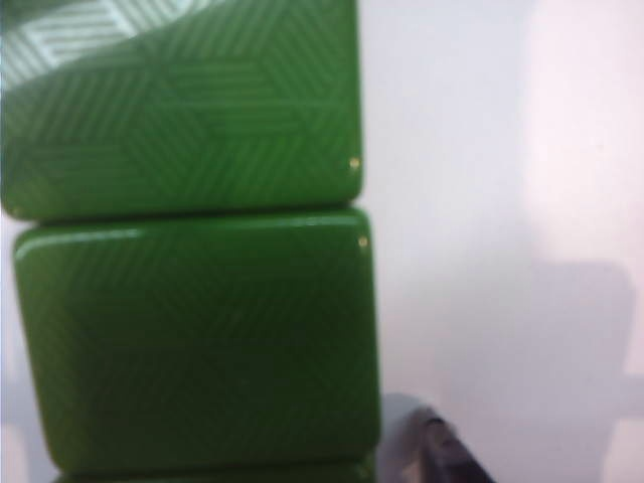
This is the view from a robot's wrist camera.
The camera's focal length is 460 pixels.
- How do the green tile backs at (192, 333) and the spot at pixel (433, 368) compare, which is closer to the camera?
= green tile backs at (192, 333)
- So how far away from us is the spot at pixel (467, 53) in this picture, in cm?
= 9.4
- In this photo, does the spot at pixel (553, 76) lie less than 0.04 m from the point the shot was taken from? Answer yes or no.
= No
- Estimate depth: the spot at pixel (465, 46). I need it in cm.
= 9.4
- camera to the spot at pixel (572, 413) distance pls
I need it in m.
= 0.108
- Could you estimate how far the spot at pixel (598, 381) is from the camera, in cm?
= 10.7
